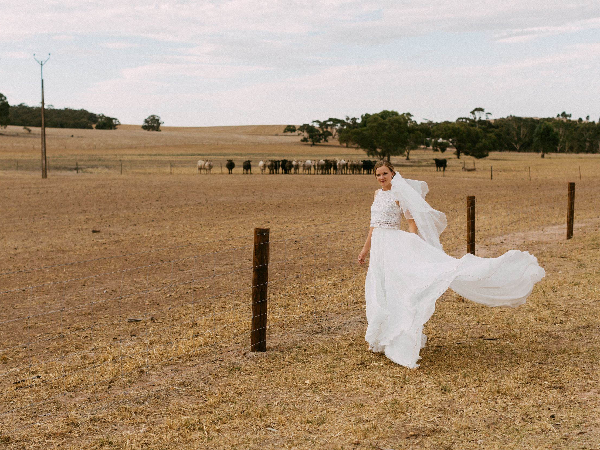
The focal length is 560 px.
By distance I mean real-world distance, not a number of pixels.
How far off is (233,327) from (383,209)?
7.92ft

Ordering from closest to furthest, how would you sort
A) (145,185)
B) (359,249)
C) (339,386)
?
1. (339,386)
2. (359,249)
3. (145,185)

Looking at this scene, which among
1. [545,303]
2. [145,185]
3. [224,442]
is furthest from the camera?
[145,185]

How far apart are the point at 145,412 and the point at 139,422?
18 cm

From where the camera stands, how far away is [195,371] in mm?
5238

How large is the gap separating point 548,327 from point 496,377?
1.75 metres

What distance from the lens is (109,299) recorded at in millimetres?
7178

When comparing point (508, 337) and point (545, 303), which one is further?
point (545, 303)

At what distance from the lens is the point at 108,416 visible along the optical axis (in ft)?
14.1

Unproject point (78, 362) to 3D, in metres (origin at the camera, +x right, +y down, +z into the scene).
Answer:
(-2.23, 1.38, 5.65)

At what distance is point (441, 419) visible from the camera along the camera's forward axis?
161 inches

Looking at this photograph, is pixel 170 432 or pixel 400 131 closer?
pixel 170 432

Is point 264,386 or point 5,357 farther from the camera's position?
point 5,357

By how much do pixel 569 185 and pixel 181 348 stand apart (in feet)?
30.1

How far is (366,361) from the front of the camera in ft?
17.5

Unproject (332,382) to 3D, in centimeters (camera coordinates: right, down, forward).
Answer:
(28, 138, 487)

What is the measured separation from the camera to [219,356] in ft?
18.6

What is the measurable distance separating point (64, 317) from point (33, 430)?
11.3 feet

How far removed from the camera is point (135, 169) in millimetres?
44763

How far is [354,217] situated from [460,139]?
57.4 m

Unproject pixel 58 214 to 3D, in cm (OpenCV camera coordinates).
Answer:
(-738, -32, 1714)

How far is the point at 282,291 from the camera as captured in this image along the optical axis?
823 cm

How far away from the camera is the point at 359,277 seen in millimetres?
8956
